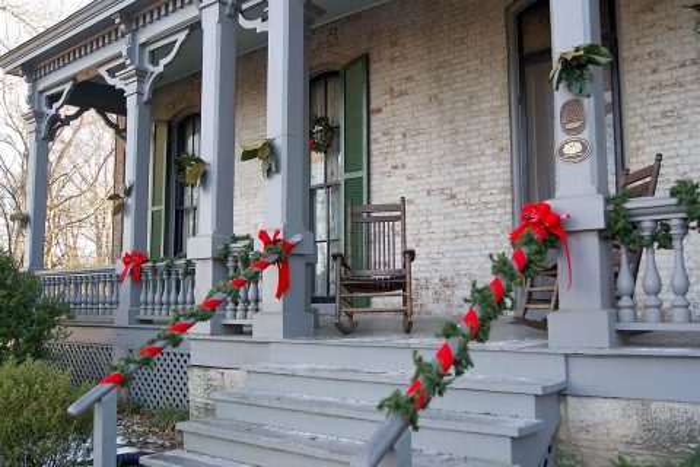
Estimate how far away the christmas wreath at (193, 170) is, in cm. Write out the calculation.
Endpoints: (191, 154), (191, 186)
Real size ~ 28.0 cm
Size in the image = 186 - 154 = 32 px
Focal length ~ 660 px
Distance from the camera = focal length * real size / size in the image = 660 * 28.0 / 32 = 577.5 cm
